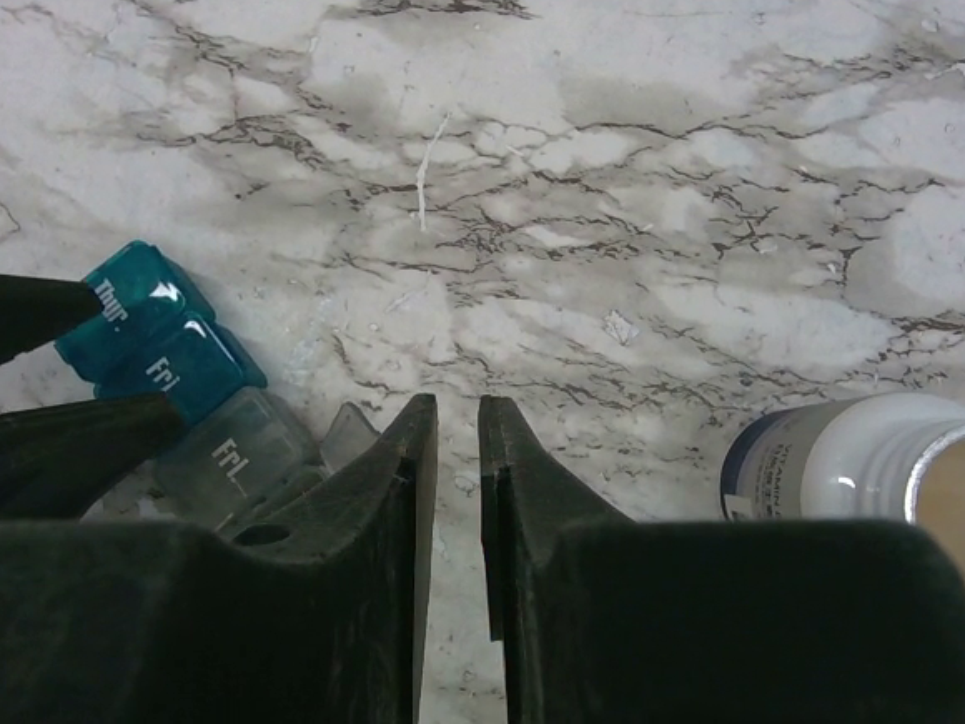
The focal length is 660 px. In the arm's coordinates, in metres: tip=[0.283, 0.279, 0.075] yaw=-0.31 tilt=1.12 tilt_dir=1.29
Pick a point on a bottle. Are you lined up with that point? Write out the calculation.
Bottle: at (915, 458)
Spot straight below the gripper: (475, 429)
Offset right in the image ≈ 0.087 m
Offset up in the image ≈ -0.014 m
Image right, in the arm's axes = (cos(yaw), sin(yaw)) = (cos(-0.31), sin(-0.31)) = (0.952, -0.305)
Image up, in the arm's axes = (-sin(yaw), cos(yaw)) = (0.305, 0.952)
Move = offset right × image right + offset up × image up = 0.087 × (0.952, -0.305) + (-0.014) × (0.305, 0.952) = (0.079, -0.040) m
Goal = tip + move = (0.283, 0.279) + (0.079, -0.040) = (0.362, 0.239) m
Length of the move = √(0.079² + (-0.040)²) = 0.089 m
Lined up (within 0.02 m)? 0.089 ≥ 0.02, so no
